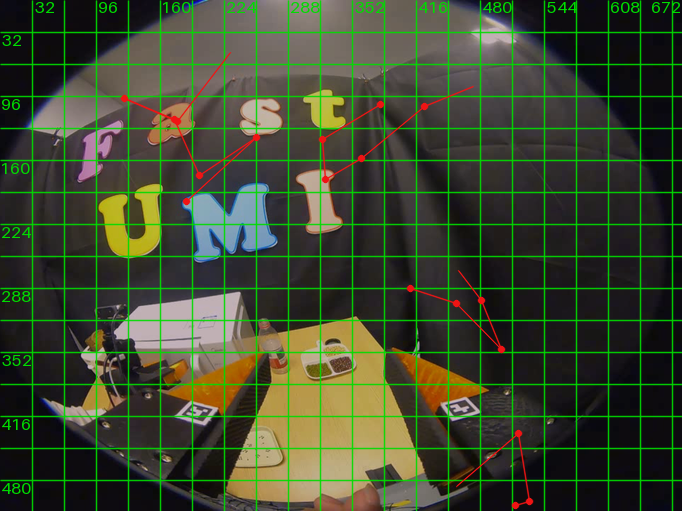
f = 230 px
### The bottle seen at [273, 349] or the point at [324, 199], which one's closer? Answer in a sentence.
I'd say the bottle seen at [273, 349].

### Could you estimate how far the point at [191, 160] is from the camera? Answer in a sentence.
Its depth is about 66.3 cm.

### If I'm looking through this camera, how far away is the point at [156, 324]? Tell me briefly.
Looks like 43.2 cm.

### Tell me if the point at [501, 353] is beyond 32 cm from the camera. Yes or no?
Yes.

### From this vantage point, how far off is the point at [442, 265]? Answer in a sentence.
I'd estimate 76.1 cm.

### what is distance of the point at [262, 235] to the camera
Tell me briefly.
About 82.5 cm from the camera.

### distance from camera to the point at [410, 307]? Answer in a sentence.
The point at [410, 307] sits about 93.6 cm away.

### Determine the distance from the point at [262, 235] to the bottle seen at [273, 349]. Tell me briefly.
Approximately 48.6 cm.

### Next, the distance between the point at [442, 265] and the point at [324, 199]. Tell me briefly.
Looks like 54.7 cm.

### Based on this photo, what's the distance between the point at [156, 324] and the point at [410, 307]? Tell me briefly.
approx 94.7 cm

